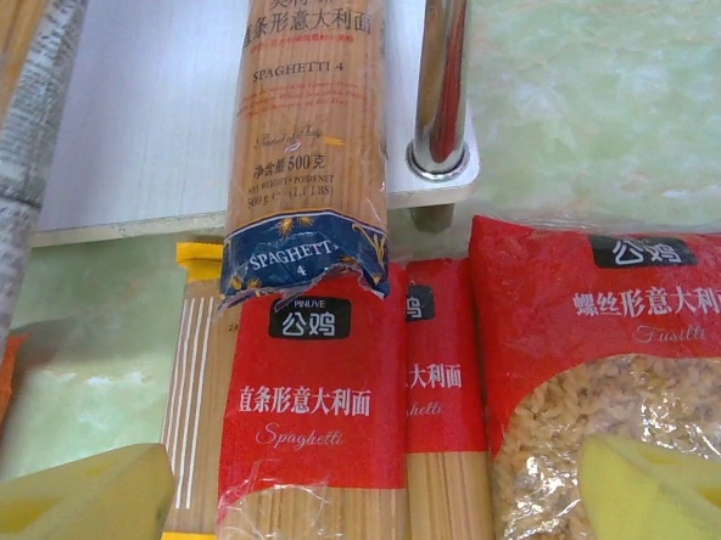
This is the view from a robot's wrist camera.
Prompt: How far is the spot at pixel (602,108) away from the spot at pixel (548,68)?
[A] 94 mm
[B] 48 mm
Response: B

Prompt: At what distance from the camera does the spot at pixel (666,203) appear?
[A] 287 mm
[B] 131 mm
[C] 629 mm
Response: A

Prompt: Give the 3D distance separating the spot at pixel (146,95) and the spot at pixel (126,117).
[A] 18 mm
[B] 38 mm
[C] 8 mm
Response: A

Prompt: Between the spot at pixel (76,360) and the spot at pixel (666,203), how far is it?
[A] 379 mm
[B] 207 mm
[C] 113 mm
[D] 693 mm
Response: A

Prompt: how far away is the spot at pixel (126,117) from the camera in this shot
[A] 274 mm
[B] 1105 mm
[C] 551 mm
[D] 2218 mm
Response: A

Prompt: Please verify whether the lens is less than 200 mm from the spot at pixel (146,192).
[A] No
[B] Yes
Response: A

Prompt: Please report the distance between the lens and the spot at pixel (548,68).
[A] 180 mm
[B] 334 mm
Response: B

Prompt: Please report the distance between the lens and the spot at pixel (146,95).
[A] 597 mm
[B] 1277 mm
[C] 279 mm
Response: C

